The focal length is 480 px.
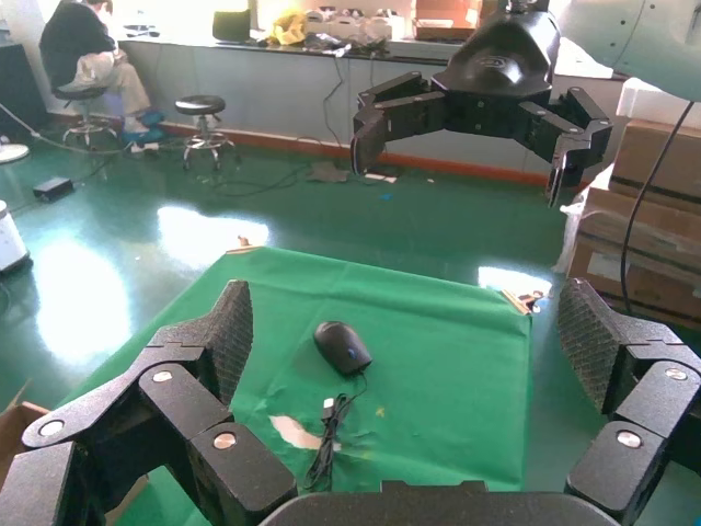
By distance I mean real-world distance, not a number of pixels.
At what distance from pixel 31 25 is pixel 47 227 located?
1.907m

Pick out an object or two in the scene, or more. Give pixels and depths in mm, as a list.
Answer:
- mouse [340, 346]: 658 mm

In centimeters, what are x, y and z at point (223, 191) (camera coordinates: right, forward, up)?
(-69.1, 267.2, 39.4)

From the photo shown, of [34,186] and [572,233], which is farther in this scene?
[34,186]

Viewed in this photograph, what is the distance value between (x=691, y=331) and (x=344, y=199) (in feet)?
5.531

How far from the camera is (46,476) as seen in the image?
0.265 feet

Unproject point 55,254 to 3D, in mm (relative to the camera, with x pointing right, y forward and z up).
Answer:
(-1279, 2133, 35)

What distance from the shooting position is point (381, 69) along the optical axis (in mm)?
2764

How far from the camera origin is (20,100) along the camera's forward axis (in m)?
3.497

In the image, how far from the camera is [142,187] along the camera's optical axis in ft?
8.804

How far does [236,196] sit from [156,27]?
156.5 centimetres

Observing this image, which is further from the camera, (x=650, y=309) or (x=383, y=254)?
(x=383, y=254)

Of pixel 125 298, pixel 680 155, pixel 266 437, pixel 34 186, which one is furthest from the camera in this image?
pixel 34 186

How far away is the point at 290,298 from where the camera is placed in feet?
2.577

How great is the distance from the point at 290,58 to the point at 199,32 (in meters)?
0.752

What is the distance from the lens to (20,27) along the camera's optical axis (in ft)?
11.126

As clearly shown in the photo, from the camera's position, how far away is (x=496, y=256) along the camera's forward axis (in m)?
2.135

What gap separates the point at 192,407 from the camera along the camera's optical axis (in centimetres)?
9.7
